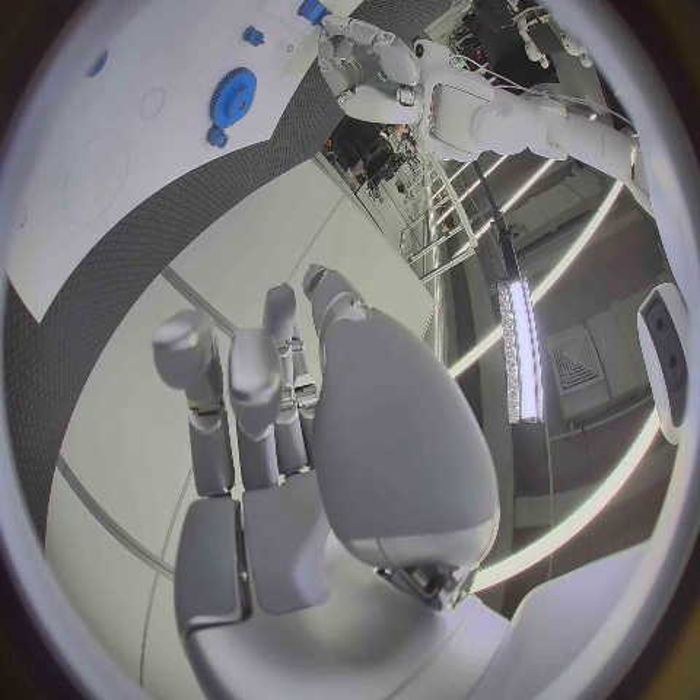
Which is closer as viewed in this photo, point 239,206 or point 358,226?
point 239,206

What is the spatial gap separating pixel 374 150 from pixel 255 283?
1.37 metres

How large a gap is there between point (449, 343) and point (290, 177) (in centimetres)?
203.5

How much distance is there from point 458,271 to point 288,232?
7.311ft

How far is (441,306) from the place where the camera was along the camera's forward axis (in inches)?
79.06

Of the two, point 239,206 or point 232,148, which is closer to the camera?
point 232,148

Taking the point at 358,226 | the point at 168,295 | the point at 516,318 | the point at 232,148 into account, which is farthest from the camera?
the point at 358,226

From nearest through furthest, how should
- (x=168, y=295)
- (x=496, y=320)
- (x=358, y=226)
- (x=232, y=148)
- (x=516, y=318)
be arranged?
(x=232, y=148), (x=516, y=318), (x=168, y=295), (x=358, y=226), (x=496, y=320)

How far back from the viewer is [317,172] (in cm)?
89.9

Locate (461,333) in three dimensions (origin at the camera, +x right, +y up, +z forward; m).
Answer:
(1.332, 0.146, 1.977)

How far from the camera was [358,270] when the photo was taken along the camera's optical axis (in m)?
1.06

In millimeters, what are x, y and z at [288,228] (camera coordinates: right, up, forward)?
(-283, 497, 910)

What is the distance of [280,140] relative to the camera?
303mm

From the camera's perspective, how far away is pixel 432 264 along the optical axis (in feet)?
7.18

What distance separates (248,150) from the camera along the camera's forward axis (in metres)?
0.24

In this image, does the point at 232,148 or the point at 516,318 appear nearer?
the point at 232,148

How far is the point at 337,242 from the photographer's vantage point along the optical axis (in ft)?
3.29

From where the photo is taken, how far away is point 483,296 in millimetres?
1846

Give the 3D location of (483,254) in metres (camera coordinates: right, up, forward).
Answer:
(1.725, 0.937, 1.947)

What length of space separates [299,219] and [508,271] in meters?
0.94

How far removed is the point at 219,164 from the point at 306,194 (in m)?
0.83

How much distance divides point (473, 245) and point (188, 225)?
4.439 feet

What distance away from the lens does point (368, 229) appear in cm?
104.4
